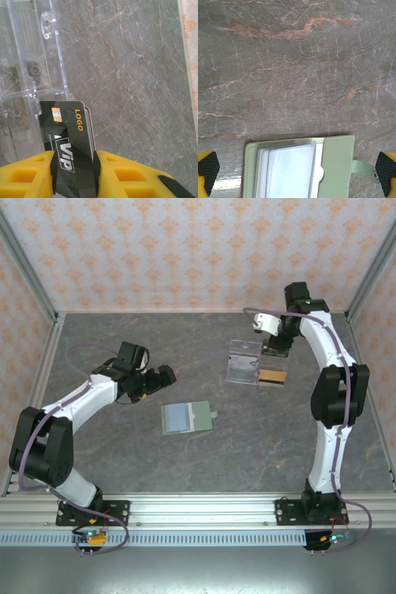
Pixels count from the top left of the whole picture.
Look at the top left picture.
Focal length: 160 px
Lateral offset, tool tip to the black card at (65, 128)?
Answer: Left: 0.007 m
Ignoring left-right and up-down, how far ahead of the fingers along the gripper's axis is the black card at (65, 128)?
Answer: 0.027 m
